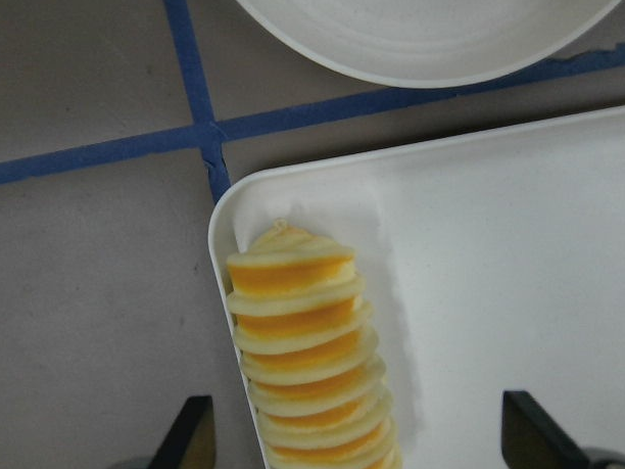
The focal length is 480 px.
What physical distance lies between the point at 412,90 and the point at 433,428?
0.178 m

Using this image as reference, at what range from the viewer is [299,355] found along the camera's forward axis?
0.670ft

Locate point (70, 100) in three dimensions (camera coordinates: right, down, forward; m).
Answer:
(-0.111, -0.061, 0.219)

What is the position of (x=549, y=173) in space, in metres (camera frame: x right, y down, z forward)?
(0.110, -0.028, 0.218)

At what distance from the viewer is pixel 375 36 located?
19.9cm

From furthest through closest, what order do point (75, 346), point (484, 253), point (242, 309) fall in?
point (75, 346) > point (484, 253) > point (242, 309)

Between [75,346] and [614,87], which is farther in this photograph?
[75,346]

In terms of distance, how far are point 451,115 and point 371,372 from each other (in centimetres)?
12.3

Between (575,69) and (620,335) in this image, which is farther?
(620,335)

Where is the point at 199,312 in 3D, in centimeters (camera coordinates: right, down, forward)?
(-5.8, 4.0, 24.6)

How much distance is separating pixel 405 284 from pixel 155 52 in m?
0.159

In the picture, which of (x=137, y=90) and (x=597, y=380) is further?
(x=597, y=380)

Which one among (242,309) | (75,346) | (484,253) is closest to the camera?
(242,309)

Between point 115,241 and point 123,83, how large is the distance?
7.6 centimetres

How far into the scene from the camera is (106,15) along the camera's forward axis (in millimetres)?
208

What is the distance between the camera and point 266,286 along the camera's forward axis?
7.89 inches

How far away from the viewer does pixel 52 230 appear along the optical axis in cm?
23.6

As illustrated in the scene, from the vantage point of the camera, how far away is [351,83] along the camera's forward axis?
21.3cm

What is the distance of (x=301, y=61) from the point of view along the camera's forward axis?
211 mm

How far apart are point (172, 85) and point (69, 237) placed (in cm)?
9.2

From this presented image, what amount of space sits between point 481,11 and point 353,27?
0.177 ft

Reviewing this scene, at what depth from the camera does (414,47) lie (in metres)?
0.199

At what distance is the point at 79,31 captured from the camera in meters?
0.210
